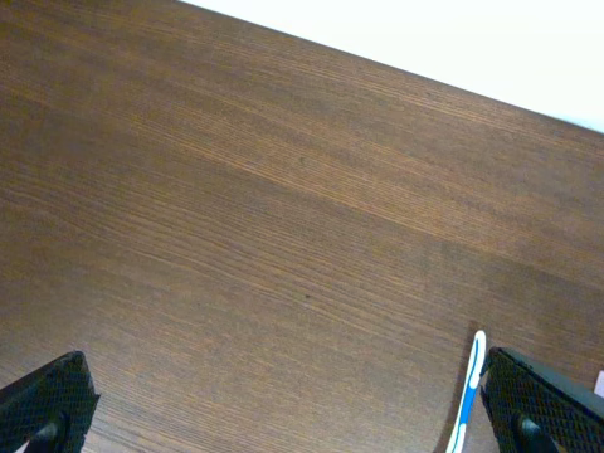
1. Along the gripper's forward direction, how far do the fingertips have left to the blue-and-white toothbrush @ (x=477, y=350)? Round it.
21 centimeters.
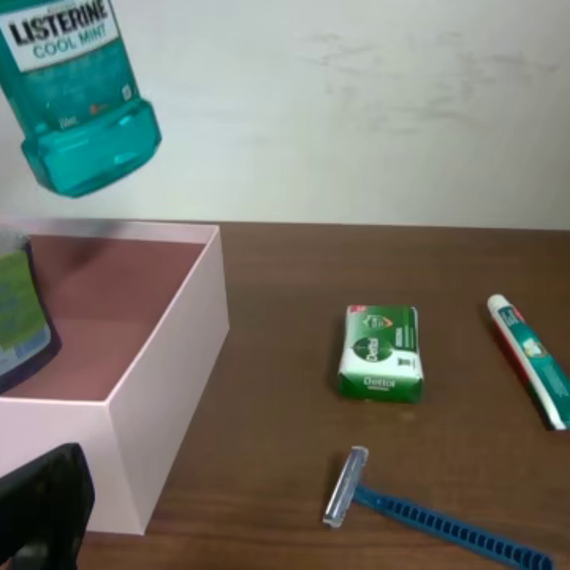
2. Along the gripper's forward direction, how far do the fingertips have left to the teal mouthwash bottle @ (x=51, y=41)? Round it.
19 centimeters.
